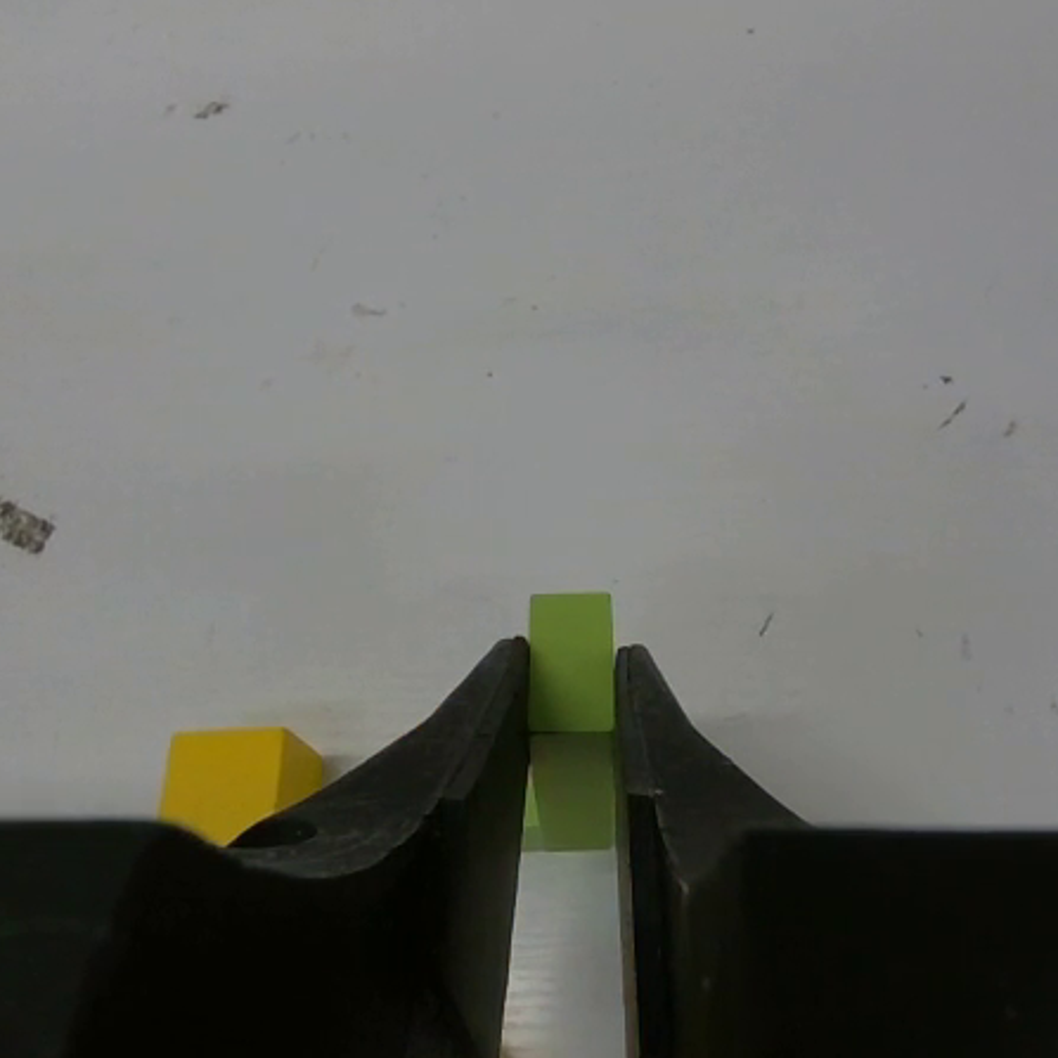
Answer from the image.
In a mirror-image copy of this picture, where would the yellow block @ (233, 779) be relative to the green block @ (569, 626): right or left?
right
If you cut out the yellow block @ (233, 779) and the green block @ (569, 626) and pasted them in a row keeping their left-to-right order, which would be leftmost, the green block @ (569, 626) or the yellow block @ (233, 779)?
the yellow block
